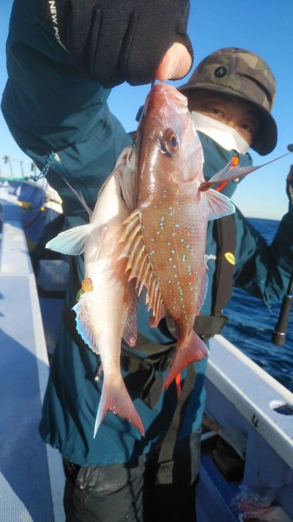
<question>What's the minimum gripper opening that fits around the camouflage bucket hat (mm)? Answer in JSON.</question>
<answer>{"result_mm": 245}</answer>
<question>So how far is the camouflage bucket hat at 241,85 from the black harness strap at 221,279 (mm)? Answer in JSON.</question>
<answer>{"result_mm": 412}</answer>
